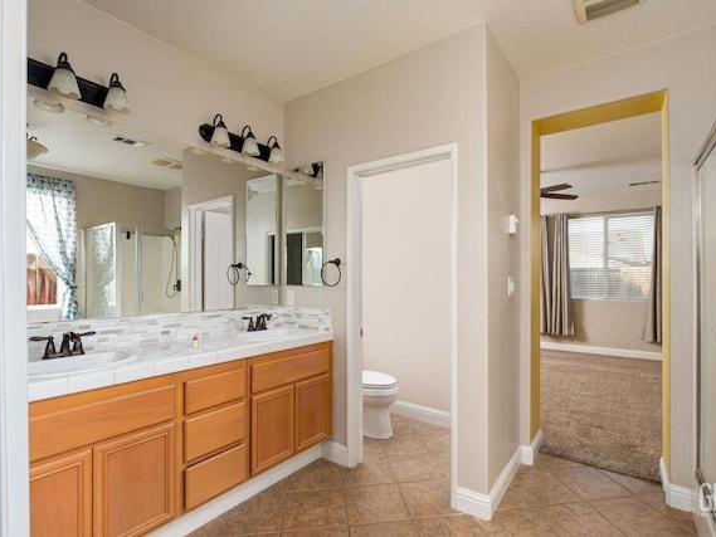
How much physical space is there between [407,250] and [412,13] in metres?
1.91

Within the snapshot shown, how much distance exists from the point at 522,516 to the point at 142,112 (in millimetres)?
3064

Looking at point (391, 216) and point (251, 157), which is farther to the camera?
point (391, 216)

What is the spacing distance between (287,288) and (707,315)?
255cm

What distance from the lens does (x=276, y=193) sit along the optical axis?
2.95 m

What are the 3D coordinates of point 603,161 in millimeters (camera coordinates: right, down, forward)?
(2932, -1277, 4539)

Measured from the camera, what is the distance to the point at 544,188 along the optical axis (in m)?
5.44

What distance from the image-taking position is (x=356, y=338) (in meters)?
2.66

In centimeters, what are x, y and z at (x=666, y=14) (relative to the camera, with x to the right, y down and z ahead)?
(163, -135, 200)

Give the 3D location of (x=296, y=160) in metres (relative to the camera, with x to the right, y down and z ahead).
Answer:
(-0.47, -0.83, 2.97)

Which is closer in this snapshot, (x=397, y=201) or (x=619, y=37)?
(x=619, y=37)

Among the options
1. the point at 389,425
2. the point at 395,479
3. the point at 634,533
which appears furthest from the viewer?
the point at 389,425

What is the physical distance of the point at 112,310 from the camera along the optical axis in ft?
6.87

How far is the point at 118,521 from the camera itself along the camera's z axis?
1630 millimetres

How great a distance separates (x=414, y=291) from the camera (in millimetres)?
3495

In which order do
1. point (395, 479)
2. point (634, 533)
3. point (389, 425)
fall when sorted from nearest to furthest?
point (634, 533), point (395, 479), point (389, 425)

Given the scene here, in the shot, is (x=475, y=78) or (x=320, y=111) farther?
(x=320, y=111)

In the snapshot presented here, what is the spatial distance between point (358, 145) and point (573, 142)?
2.65 metres

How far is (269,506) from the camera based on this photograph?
2177mm

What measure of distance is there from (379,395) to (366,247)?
4.72 feet

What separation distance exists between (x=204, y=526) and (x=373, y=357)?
207cm

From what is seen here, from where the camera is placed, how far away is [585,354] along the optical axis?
6332 mm

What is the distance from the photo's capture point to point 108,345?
2059 millimetres
